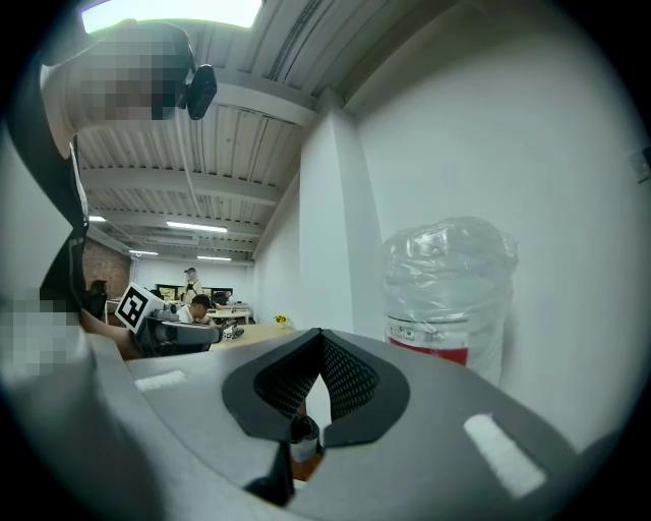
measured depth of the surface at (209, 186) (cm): 191
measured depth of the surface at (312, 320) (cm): 81
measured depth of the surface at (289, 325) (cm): 179
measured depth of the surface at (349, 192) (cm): 71
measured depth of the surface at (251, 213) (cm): 327
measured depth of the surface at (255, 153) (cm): 180
